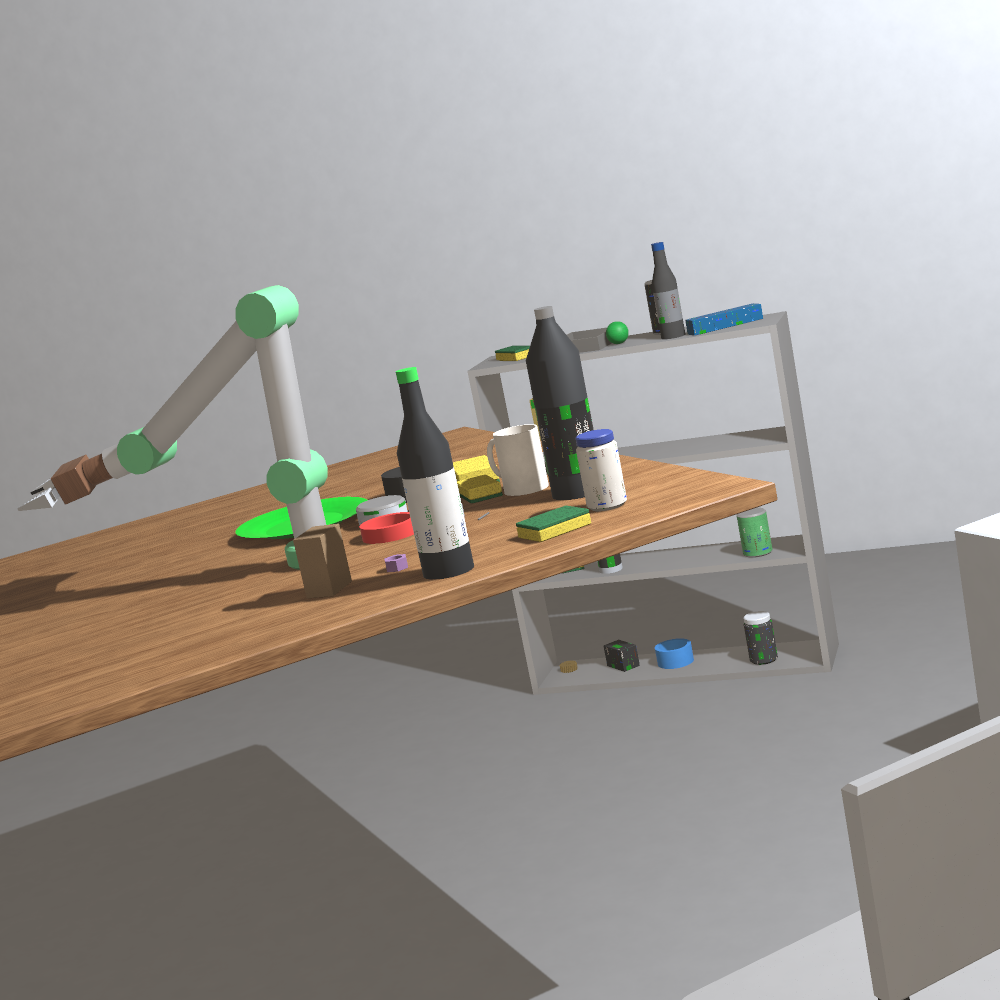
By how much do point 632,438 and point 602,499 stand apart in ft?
8.373

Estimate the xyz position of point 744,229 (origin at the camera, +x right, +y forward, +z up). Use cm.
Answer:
(72.4, 472.9, 80.1)

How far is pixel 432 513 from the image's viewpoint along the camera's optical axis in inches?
89.18

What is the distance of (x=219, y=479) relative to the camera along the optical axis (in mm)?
5483

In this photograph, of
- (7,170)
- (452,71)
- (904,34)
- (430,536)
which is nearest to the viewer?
(430,536)

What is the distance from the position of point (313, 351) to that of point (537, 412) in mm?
2758

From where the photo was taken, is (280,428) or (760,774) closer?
(280,428)

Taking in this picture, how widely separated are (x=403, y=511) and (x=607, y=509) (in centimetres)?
39.1

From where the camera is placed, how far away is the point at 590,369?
498.7 cm

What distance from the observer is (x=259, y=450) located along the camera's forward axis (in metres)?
5.406

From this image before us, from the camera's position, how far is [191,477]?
5.513 meters

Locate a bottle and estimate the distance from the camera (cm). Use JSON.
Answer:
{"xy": [558, 402], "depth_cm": 256.4}

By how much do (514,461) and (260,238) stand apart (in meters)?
2.740

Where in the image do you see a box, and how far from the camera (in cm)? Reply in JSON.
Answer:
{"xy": [322, 561], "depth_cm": 230.2}

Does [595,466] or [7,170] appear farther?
[7,170]

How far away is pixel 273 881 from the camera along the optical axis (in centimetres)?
342.6

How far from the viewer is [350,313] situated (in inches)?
203.62

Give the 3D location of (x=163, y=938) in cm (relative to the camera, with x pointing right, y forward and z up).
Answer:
(-68.8, 326.6, -89.7)

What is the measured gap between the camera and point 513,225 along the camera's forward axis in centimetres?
493.2
